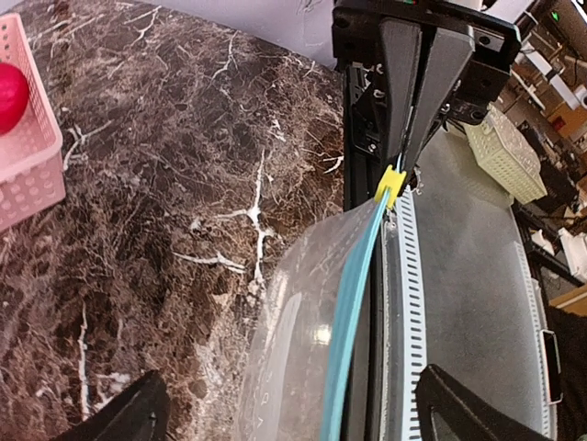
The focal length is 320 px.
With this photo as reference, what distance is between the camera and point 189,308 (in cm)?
26.1

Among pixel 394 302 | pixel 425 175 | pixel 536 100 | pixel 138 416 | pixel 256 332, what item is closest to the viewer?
pixel 138 416

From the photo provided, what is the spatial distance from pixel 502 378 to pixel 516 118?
4420mm

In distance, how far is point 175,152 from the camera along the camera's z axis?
0.338 metres

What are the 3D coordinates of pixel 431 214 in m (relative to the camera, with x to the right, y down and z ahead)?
(0.223, -0.010, 0.478)

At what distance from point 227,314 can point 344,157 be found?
29.0 cm

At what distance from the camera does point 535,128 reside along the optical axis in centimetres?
283.6

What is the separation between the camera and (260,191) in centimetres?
35.9

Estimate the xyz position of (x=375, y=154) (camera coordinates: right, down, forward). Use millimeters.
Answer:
(129, -103, 480)

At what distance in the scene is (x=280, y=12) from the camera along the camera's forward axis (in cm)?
56.4

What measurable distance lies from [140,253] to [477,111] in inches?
11.34

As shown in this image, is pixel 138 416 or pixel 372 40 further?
pixel 372 40

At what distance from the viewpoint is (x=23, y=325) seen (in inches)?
7.25

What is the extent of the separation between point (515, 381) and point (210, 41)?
78.0cm

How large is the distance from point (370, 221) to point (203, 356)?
0.669 ft

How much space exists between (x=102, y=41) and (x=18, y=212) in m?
0.333

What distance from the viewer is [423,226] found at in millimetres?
454

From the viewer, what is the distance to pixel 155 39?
43.2cm

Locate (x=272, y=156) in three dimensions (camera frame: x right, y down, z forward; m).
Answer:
(-0.027, -0.081, 0.396)

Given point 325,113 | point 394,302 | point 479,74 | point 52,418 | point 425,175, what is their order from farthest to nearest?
point 425,175, point 325,113, point 394,302, point 52,418, point 479,74

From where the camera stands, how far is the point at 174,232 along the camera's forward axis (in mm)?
290

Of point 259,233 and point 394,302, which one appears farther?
point 394,302
